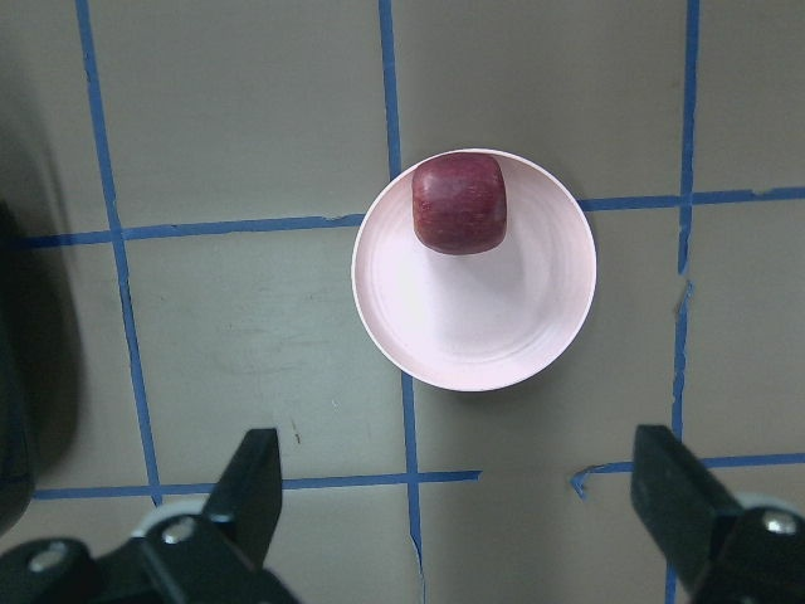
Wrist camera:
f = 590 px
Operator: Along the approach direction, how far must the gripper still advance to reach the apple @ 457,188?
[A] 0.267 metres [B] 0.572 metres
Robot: [A] 0.267 metres
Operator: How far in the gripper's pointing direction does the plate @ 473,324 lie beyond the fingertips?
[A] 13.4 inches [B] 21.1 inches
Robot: [A] 13.4 inches
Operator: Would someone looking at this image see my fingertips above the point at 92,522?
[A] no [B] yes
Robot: [B] yes
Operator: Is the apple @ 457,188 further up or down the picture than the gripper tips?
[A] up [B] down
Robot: [A] up
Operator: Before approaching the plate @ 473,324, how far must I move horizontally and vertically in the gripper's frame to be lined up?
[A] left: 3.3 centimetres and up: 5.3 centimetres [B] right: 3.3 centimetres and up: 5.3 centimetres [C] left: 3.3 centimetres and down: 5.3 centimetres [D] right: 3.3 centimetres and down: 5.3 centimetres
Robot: [D] right: 3.3 centimetres and down: 5.3 centimetres
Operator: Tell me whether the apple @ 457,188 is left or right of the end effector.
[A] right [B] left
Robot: [A] right
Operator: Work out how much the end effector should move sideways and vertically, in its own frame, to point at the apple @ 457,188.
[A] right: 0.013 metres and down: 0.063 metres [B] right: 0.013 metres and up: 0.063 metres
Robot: [B] right: 0.013 metres and up: 0.063 metres
